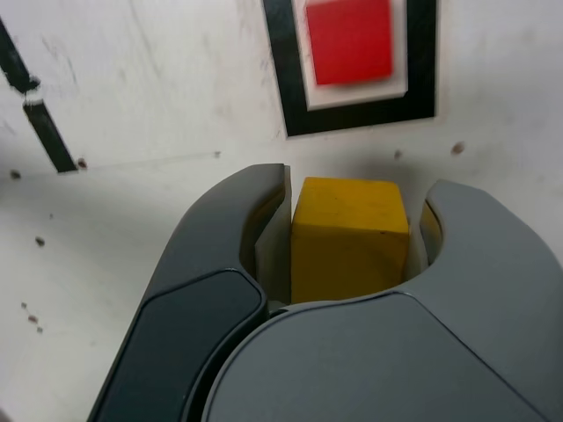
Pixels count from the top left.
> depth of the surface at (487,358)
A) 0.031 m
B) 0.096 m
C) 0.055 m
C) 0.055 m
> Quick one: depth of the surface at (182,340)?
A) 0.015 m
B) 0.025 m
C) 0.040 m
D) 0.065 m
D) 0.065 m
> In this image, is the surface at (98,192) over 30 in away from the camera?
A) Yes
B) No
B) No
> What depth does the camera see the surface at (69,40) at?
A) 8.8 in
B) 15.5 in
A) 8.8 in
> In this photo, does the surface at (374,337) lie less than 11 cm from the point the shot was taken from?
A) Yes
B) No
A) Yes
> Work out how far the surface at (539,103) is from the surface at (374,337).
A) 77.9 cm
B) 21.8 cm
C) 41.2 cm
B) 21.8 cm
